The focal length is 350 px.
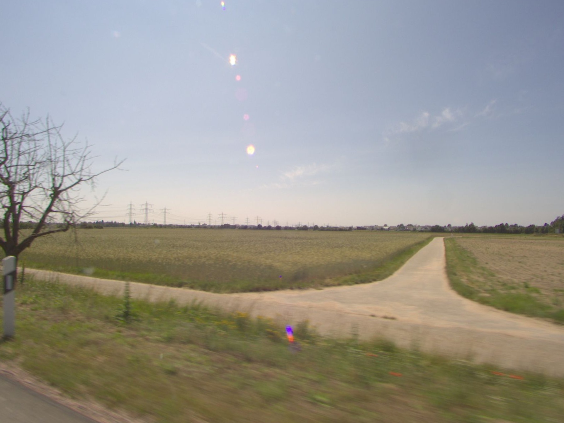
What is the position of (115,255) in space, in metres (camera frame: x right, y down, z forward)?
(-9.29, 2.39, 19.17)

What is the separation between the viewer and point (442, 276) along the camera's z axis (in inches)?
781

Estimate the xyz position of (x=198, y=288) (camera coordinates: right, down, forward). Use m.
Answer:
(-3.49, 3.06, 14.35)

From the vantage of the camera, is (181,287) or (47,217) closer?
(47,217)

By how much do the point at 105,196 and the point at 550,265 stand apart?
98.8ft

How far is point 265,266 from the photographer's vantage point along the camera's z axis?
16335 millimetres

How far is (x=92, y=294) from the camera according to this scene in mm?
10737

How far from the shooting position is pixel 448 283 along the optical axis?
17.1 metres

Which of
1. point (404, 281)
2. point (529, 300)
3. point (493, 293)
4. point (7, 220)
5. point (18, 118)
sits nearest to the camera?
point (18, 118)

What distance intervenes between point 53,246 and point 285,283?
19241 mm

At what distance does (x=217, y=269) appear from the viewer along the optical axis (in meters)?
15.6

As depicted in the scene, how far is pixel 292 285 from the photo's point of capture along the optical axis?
14.7 m

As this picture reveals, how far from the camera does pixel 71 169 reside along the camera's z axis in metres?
12.0

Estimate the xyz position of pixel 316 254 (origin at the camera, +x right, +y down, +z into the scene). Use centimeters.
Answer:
(196, 241, 2026)

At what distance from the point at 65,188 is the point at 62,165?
86cm

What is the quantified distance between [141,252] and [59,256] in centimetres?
644

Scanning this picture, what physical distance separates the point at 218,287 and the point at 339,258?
7.28m

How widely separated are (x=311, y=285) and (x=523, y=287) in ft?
30.8

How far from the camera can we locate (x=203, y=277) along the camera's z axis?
52.5 ft

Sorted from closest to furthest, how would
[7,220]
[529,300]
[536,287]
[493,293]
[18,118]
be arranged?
[18,118], [7,220], [529,300], [493,293], [536,287]

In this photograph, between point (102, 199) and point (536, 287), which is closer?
point (102, 199)

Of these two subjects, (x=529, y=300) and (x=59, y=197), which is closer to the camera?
(x=59, y=197)

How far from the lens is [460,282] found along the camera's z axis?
16667mm
